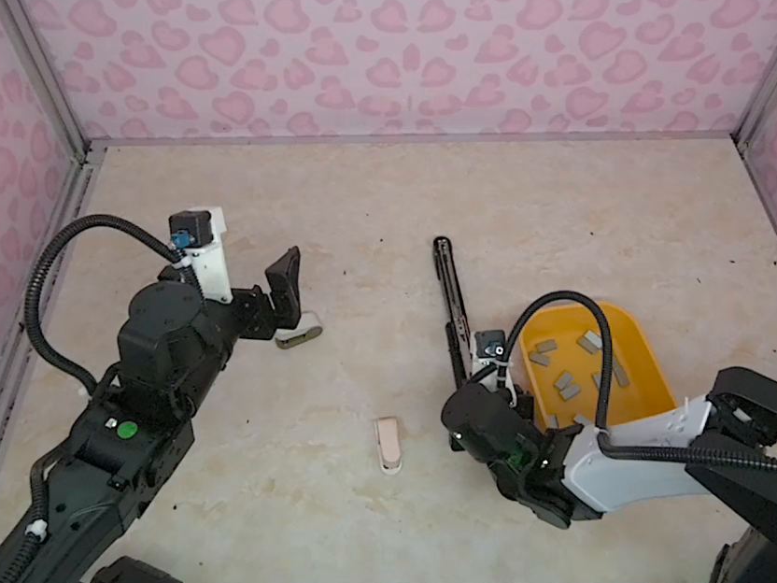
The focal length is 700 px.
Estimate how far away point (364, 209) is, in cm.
113.8
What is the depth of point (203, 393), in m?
0.614
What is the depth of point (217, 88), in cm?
118.9
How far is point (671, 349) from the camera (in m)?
0.970
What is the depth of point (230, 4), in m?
1.067
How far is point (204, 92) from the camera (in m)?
1.192
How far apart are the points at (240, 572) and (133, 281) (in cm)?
44.6
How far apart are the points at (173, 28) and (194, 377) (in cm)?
66.7
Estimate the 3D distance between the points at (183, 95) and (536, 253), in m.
0.647
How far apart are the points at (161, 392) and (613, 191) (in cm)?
85.1
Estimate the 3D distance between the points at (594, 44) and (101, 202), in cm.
85.1
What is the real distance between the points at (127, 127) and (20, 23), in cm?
25.6
